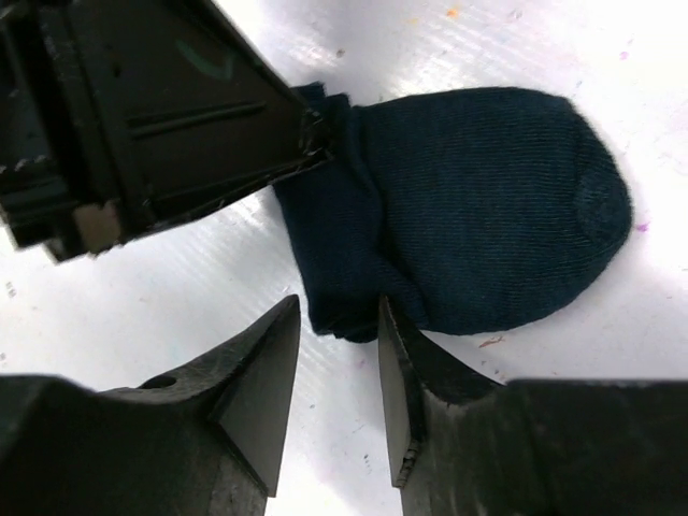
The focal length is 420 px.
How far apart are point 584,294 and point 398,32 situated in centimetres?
11.4

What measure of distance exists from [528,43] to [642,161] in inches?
2.12

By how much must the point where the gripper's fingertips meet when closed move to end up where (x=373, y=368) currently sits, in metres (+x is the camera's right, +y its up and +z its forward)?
(0.013, -0.026, 0.017)

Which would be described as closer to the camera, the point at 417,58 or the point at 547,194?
the point at 547,194

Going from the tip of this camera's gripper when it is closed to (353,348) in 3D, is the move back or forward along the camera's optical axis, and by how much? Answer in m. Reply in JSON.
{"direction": "forward", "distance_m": 0.019}

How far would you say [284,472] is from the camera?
7.18 inches

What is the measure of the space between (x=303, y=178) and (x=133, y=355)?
0.129 metres

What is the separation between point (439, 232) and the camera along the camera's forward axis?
0.467ft

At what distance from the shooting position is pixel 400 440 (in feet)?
0.292

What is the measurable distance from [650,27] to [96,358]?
10.68 inches

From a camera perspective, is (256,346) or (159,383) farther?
(256,346)

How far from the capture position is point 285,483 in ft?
0.598

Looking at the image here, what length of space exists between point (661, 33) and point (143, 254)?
22.0 cm

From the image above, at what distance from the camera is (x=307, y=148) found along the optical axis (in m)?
0.147

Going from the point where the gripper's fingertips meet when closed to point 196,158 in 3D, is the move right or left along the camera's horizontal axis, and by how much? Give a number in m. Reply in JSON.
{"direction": "left", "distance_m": 0.038}

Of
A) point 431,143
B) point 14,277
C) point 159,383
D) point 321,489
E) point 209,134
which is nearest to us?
point 159,383

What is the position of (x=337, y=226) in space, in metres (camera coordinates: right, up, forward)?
(-0.006, 0.011, 0.154)

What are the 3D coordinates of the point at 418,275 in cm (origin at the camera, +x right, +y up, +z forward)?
(2.3, -0.7, 14.5)

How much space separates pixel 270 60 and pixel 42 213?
0.125 metres

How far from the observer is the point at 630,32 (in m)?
0.131

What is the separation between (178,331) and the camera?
198 millimetres

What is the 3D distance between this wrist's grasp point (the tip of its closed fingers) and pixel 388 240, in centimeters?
3.0

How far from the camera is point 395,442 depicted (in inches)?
3.93

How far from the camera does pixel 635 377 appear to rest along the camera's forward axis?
0.446ft

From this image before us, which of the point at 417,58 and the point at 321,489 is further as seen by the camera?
the point at 321,489

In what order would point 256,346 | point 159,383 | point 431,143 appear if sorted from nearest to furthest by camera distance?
1. point 159,383
2. point 256,346
3. point 431,143

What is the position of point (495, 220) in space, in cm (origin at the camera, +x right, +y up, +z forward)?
(4.6, 1.1, 13.6)
